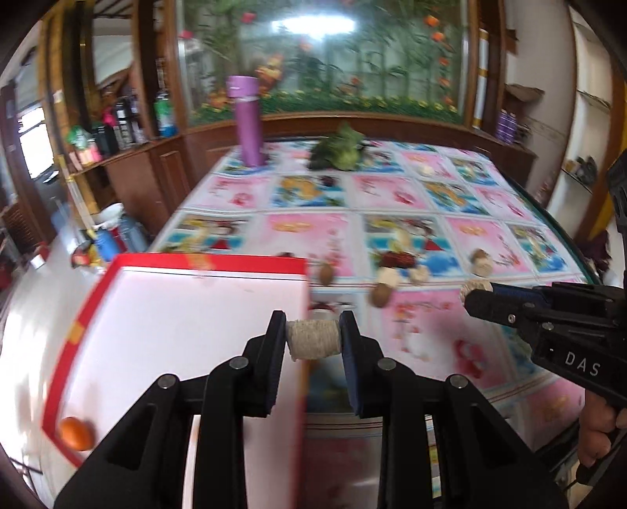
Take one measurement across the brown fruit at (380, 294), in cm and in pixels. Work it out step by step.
True size ~ 2.3 cm
Endpoints: (375, 306), (385, 284)
Size in pixels = sqrt((385 - 375)**2 + (306 - 284)**2) = 24 px
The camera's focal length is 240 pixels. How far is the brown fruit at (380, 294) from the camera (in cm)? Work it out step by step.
Depth = focal length * true size / size in pixels = 240 * 2.3 / 24 = 23.0 cm
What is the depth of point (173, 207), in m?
1.376
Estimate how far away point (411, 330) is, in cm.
21.2
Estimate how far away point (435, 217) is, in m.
0.352
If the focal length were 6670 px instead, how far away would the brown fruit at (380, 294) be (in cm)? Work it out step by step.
Depth = focal length * true size / size in pixels = 6670 * 2.3 / 24 = 639.2 cm
